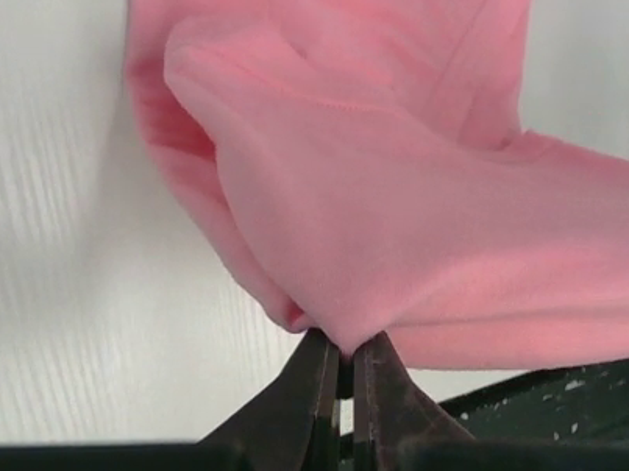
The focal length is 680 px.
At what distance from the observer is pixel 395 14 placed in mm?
330

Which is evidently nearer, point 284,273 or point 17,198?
point 284,273

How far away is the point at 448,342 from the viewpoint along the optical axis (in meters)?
0.149

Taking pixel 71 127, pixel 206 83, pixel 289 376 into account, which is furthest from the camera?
pixel 71 127

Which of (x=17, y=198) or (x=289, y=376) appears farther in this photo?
(x=17, y=198)

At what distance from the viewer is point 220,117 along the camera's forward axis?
0.693 ft

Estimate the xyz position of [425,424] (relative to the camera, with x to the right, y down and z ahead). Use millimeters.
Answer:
(15, 25, 87)

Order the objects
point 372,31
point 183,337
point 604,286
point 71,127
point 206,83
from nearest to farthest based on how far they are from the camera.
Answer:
point 604,286 → point 206,83 → point 71,127 → point 183,337 → point 372,31

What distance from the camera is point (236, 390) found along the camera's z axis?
30.5 centimetres

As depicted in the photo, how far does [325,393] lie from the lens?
0.101 meters

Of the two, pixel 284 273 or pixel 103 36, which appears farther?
pixel 103 36

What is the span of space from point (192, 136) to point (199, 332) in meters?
0.084

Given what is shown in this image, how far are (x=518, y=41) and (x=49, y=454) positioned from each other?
37.6cm

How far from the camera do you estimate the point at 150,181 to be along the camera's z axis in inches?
11.10

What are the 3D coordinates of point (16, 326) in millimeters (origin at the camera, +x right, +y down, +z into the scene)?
(-113, 35, 262)

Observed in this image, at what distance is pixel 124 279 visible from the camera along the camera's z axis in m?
0.279

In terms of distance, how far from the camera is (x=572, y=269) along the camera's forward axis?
159 millimetres

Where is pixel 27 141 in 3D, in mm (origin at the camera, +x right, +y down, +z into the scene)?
(-107, -35, 260)

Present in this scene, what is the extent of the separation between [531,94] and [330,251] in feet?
0.917

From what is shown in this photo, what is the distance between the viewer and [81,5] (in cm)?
26.6
